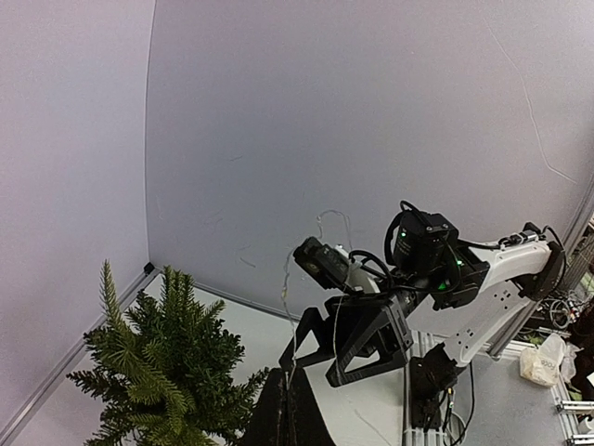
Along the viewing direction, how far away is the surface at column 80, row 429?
Roughly 0.410 metres from the viewpoint.
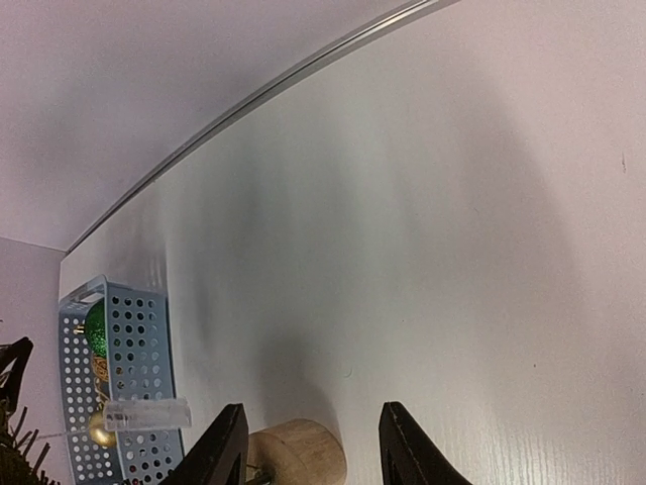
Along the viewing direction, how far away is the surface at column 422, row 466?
Roughly 0.060 metres from the viewpoint.
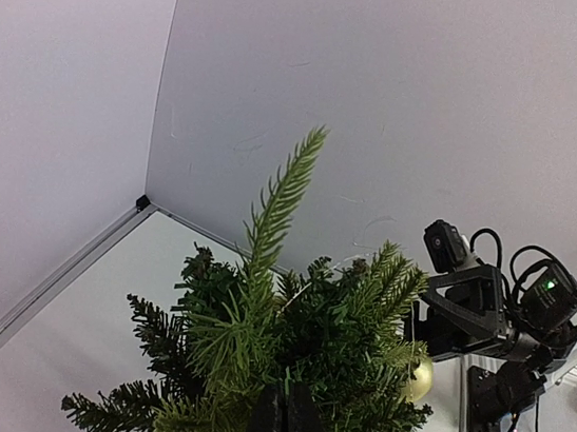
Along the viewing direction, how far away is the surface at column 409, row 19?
Roughly 0.444 metres from the viewpoint.
